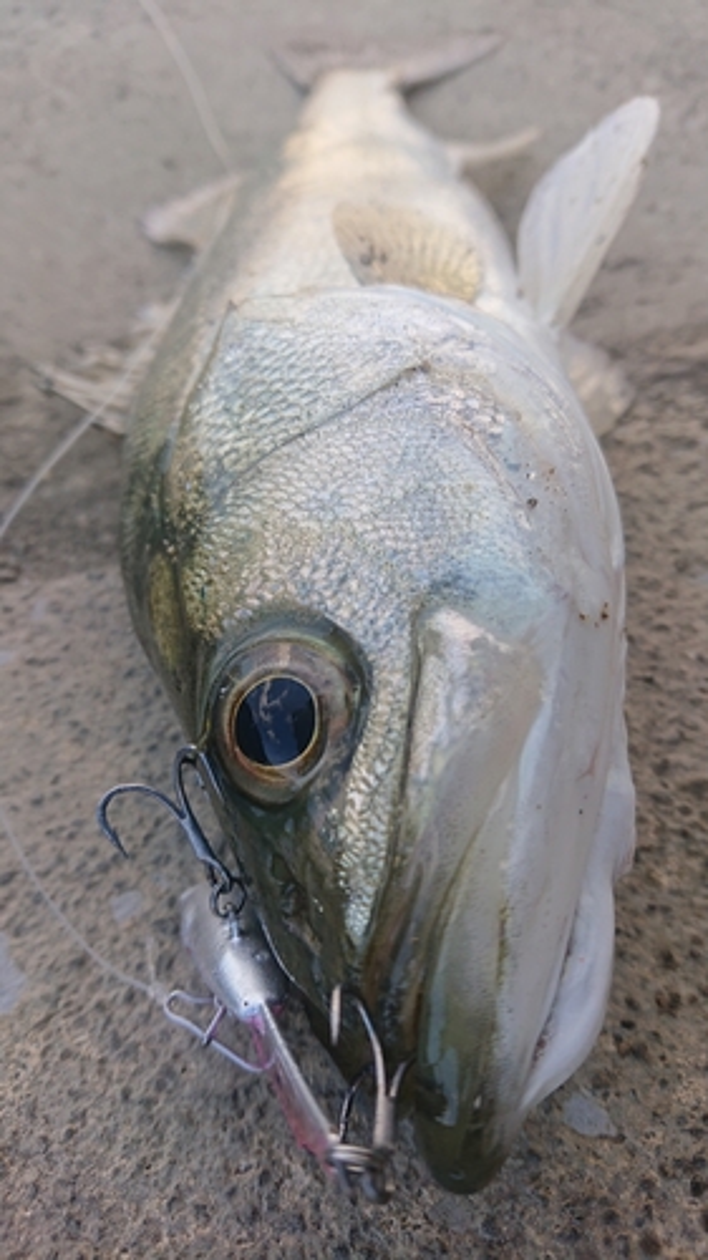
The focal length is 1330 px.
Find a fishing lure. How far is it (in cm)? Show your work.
Pixel: (260, 1004)
Opposite edges: (134, 787), (381, 1200)
Size in pixels = sqrt((381 - 134)^2 + (1200 - 787)^2) = 481 px
Actual size: about 7.0 cm
Depth = focal length * actual size / size in pixels = 1330 * 7.0 / 481 = 19.4 cm
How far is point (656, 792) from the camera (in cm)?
22.6
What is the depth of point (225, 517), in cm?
19.8
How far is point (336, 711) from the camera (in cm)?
17.4
